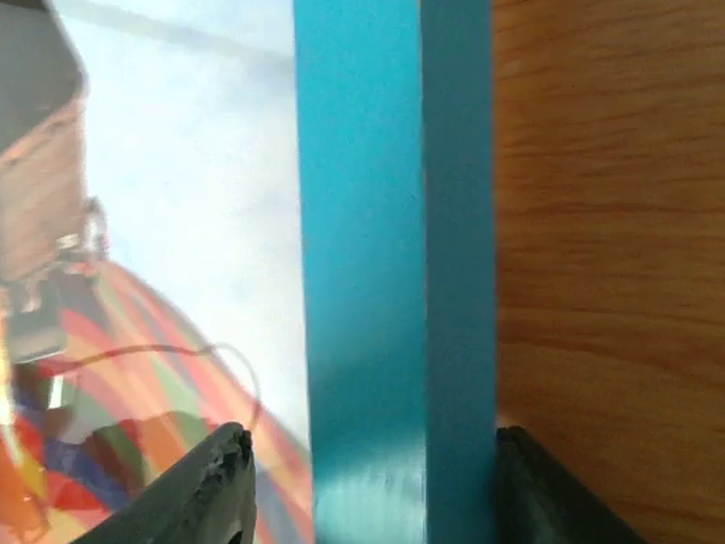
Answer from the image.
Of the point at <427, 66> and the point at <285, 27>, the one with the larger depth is the point at <285, 27>.
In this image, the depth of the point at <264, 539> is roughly 13.1 centimetres.
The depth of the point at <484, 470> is 7.7 centimetres.
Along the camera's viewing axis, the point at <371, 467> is 7.3 centimetres out.
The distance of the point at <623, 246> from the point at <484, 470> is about 3.9 centimetres.
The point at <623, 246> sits 8.2 centimetres from the camera.
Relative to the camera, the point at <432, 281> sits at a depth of 6.7 centimetres.
